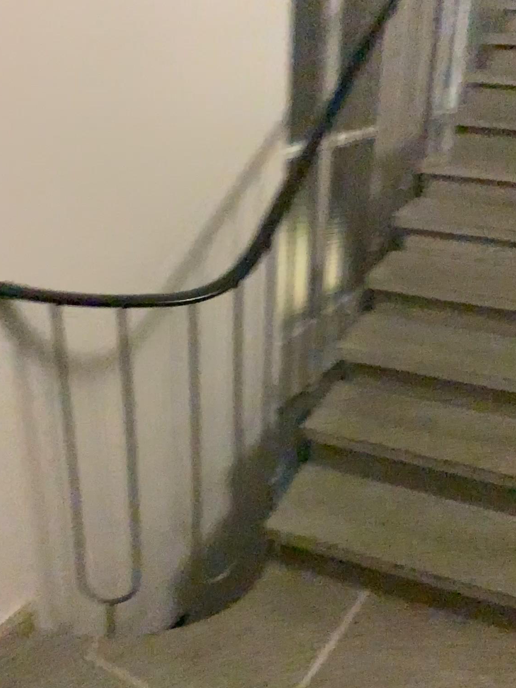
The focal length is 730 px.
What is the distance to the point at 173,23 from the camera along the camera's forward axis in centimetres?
186

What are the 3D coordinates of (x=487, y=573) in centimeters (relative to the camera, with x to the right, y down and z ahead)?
(61, 61, 190)

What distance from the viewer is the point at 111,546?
7.02 ft

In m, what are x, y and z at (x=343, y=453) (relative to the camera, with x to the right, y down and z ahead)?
(0.28, 0.36, 2.37)

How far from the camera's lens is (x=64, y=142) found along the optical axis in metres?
1.64

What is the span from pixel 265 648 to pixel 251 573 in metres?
1.09

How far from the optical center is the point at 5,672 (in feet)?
5.69

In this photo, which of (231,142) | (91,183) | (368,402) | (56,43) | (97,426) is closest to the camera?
(56,43)

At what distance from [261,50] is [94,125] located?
792mm

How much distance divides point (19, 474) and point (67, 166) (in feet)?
2.39

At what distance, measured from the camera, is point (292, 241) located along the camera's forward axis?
8.73 ft

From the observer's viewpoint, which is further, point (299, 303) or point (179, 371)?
point (299, 303)

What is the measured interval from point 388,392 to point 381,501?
41 centimetres

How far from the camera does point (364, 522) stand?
208 cm

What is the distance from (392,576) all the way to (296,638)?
1.11ft

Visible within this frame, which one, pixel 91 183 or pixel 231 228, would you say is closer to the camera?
pixel 91 183

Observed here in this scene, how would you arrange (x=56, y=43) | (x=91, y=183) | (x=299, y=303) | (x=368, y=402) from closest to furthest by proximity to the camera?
(x=56, y=43) < (x=91, y=183) < (x=368, y=402) < (x=299, y=303)

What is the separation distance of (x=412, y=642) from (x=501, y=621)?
26 cm

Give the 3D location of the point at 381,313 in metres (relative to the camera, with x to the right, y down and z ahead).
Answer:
(0.44, -0.11, 2.56)

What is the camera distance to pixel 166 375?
7.28 ft

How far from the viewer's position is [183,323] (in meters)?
2.24

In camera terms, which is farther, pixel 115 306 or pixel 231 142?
pixel 231 142

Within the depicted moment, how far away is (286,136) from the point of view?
2564mm
